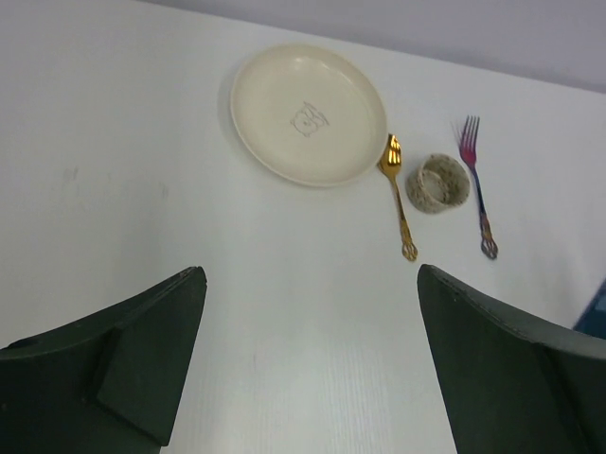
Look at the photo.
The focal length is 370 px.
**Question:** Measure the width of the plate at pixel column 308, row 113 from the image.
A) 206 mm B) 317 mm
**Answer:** A) 206 mm

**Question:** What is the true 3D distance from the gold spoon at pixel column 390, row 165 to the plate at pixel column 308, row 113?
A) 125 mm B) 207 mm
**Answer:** A) 125 mm

